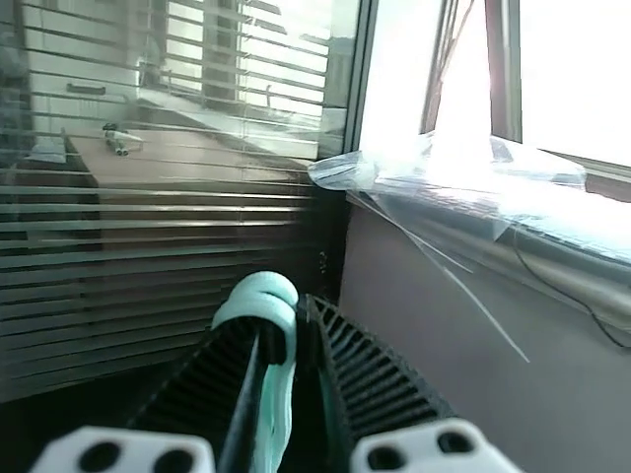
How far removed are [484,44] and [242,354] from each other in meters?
0.855

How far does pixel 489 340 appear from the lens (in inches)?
21.55

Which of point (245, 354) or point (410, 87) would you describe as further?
point (410, 87)

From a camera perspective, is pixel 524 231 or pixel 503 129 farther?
pixel 503 129

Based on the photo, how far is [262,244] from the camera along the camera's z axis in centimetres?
72.3

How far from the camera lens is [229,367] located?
0.329 feet

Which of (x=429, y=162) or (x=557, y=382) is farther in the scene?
(x=429, y=162)

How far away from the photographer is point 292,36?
62.3 cm

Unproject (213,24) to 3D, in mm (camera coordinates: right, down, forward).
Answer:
(-143, -269, 564)

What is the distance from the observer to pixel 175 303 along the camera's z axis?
0.674 metres

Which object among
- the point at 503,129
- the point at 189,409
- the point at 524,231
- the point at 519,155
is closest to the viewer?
the point at 189,409

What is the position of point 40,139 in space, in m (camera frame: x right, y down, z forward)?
(-0.325, -0.111, 0.507)

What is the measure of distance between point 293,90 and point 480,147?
11.56 inches

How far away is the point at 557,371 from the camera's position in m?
0.476

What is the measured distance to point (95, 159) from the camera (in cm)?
54.7

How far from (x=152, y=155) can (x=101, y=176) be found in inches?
2.66

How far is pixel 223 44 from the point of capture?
0.581 meters

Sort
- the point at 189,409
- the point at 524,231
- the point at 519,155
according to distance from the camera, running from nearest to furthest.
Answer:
the point at 189,409
the point at 524,231
the point at 519,155

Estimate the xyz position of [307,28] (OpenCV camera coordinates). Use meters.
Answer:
(-0.028, -0.295, 0.630)

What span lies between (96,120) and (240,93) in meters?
0.186

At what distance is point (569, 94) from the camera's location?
78.8 centimetres

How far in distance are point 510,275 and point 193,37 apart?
0.472 m

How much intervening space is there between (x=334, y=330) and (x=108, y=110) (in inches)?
20.79
